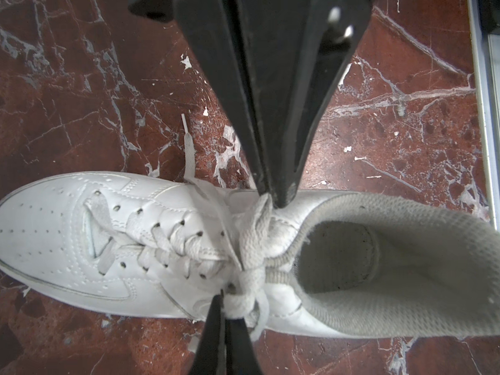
Prompt: What forward distance along the gripper's axis separates the fingertips from the shoe at pixel (57, 233)?
A. 3.6cm B. 6.0cm
Response: A

Prompt: How far apart sideways are the gripper tips and the shoe at pixel (57, 233), and in what direction?
A. 9.5cm left B. 9.5cm right
Response: A

Prompt: up or down, gripper frame, gripper line to the shoe at pixel (57, 233), how far
Response: 1.1cm up.

